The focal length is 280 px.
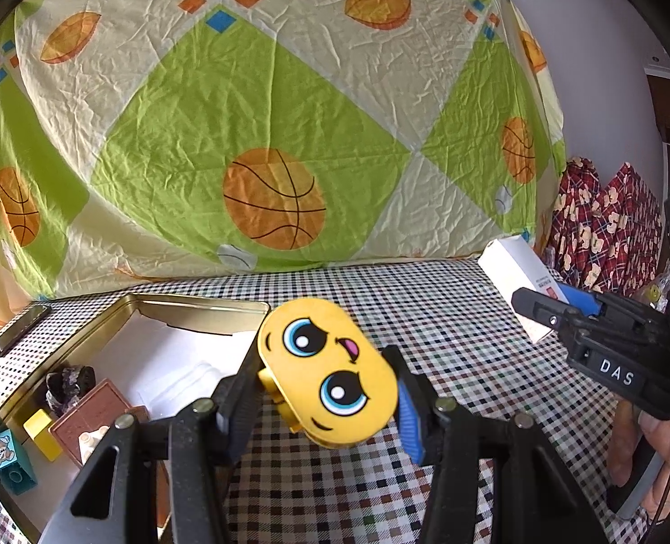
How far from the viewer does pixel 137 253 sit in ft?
1.232

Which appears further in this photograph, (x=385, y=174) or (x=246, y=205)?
(x=385, y=174)

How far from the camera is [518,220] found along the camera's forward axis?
545 mm

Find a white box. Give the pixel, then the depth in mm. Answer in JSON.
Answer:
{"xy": [519, 274], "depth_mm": 160}

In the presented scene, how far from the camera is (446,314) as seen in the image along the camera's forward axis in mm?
346

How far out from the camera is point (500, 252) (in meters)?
0.172

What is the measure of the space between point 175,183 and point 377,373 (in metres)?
0.388

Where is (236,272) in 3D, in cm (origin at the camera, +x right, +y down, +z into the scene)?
(-16.7, 0.1, 44.8)

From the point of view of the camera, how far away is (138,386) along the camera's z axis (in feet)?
0.628

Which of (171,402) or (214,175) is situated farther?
(214,175)

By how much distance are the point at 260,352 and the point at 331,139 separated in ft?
1.220

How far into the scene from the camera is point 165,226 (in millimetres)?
368

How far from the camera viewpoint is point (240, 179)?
0.369 m

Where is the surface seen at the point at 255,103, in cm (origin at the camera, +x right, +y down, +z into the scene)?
(-11.2, -24.5, 33.3)

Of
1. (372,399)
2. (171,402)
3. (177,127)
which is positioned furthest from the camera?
(177,127)

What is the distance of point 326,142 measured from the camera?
386 mm

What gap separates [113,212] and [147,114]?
0.547 feet

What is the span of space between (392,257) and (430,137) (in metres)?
0.235

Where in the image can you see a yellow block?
[43,434]

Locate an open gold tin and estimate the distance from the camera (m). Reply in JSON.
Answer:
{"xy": [196, 302], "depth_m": 0.272}

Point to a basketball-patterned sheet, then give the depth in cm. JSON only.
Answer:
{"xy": [264, 123], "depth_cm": 34.8}

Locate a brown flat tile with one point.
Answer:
(95,413)

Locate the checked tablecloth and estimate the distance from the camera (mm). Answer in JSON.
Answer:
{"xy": [444, 335], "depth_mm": 301}
